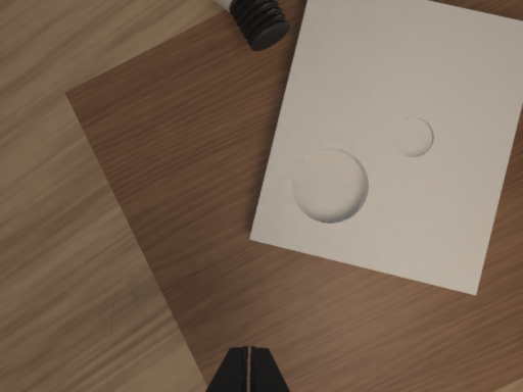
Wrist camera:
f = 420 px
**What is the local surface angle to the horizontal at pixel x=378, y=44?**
0 deg

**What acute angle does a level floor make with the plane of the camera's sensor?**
2 deg

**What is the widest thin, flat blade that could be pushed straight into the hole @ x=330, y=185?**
4.3 centimetres

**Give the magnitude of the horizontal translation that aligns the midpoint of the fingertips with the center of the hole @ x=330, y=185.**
7.1 centimetres

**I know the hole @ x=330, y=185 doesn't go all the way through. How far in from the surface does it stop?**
1.0 centimetres

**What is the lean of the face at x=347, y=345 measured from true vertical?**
90 deg

